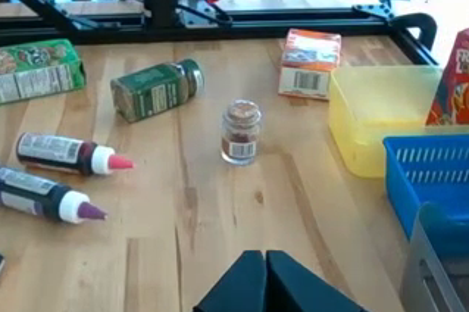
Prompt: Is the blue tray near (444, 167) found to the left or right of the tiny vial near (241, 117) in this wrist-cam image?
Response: Right.

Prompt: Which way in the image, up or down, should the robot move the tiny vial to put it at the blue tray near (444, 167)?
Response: Down.

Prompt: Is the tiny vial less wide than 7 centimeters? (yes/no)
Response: Yes.

